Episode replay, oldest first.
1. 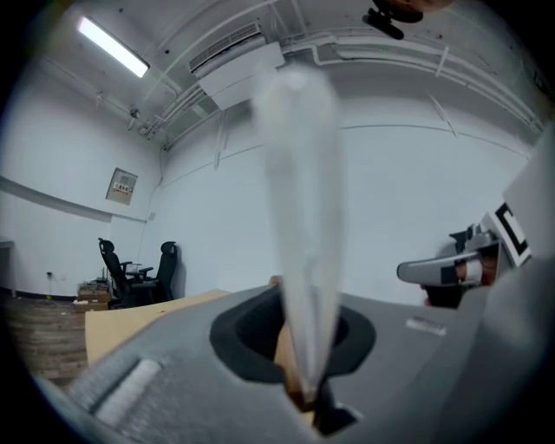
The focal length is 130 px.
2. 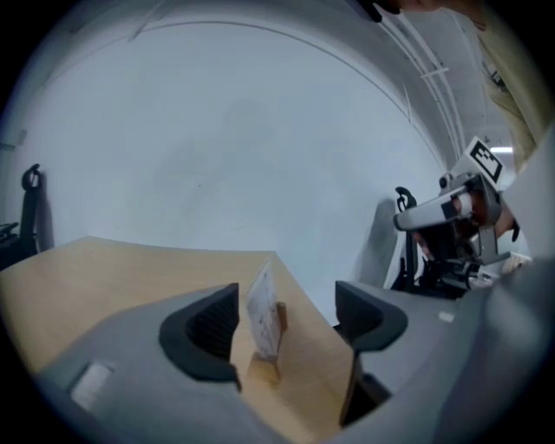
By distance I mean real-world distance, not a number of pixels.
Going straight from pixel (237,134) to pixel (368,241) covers 924 millimetres.
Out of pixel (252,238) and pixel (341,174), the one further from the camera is pixel (341,174).
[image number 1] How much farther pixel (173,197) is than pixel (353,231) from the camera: 848 millimetres.
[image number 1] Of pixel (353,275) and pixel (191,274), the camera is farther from pixel (191,274).
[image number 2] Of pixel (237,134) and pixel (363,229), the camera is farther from pixel (363,229).
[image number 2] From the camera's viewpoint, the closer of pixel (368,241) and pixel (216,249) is pixel (216,249).
